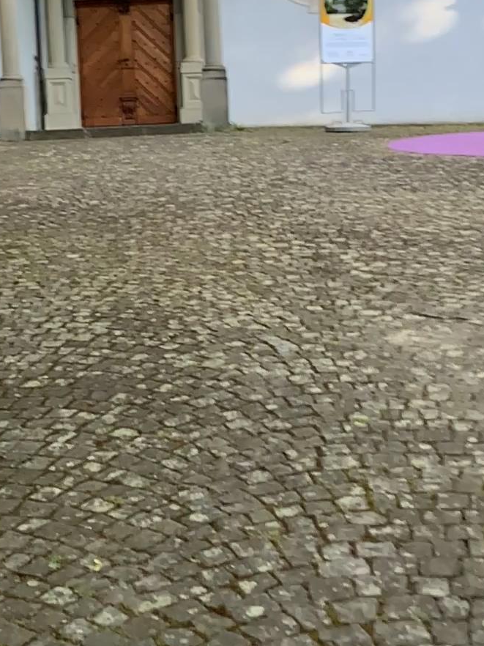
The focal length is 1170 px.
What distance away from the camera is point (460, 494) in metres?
3.21

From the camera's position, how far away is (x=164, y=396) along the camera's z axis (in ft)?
14.0

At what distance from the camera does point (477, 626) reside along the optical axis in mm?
2498

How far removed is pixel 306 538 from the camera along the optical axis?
117 inches

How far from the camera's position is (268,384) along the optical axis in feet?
14.3

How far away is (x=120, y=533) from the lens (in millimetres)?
3065

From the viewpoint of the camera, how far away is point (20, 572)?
2877 millimetres

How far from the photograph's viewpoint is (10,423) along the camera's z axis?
4044 mm
